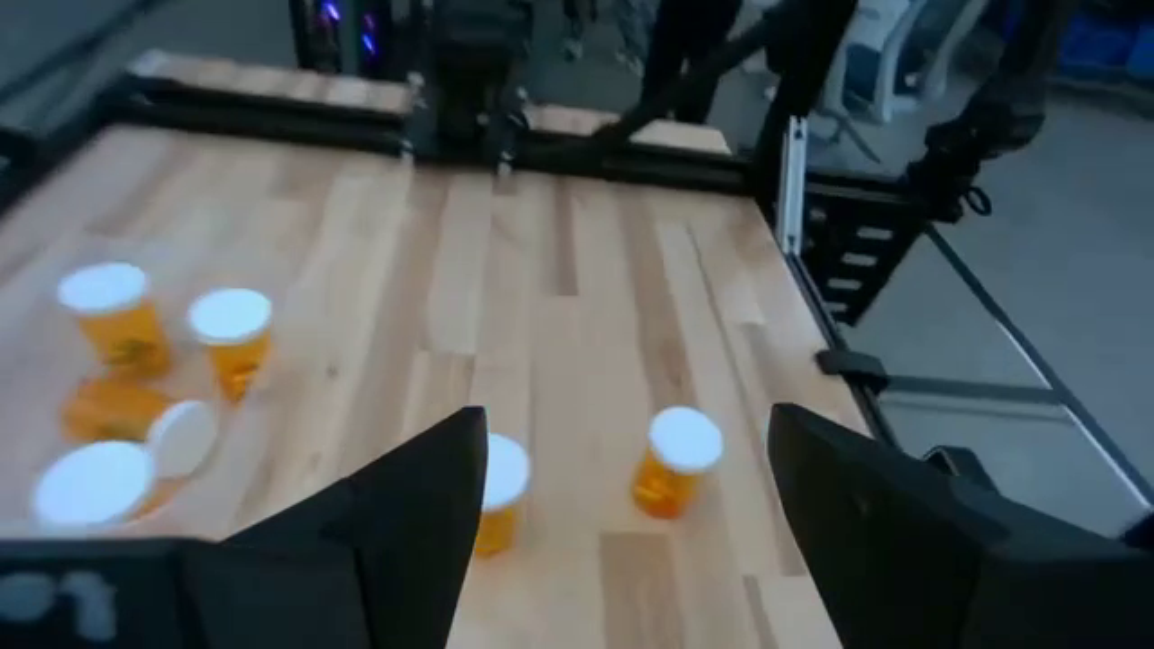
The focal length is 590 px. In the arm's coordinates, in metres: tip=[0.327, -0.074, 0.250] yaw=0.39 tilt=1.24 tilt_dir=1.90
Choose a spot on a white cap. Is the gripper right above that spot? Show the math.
White cap: pixel (687, 444)
Going straight down, the gripper lands: below the image
Offset right in the image ≈ 0.087 m
Offset up in the image ≈ 0.154 m
Image right, in the arm's axes = (cos(yaw), sin(yaw)) = (cos(0.39), sin(0.39)) = (0.925, 0.380)
Image up, in the arm's axes = (-sin(yaw), cos(yaw)) = (-0.380, 0.925)
Move = offset right · image right + offset up · image up = 0.087 · (0.925, 0.380) + 0.154 · (-0.380, 0.925) = (0.022, 0.176) m
Goal = tip + move = (0.327, -0.074) + (0.022, 0.176) = (0.349, 0.102) m
Length of the move = √(0.022² + 0.176²) = 0.177 m
Lined up (within 0.02 m)? 0.177 ≥ 0.02, so no
